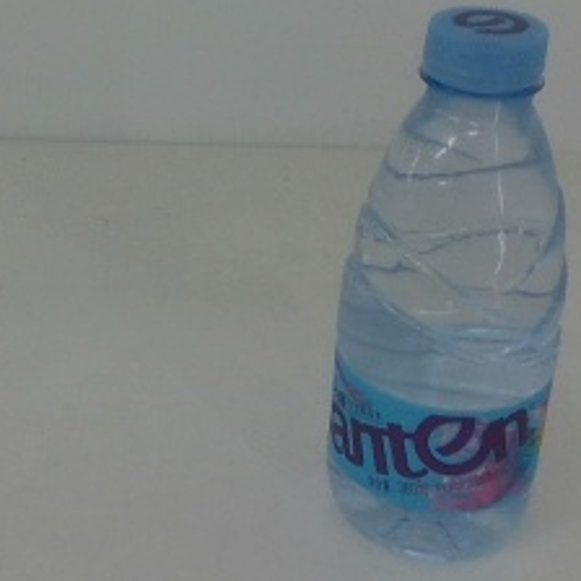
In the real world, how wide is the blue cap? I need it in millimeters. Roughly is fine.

31 mm

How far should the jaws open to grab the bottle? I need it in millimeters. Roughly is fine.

63 mm

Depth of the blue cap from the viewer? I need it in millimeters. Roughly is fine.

302 mm

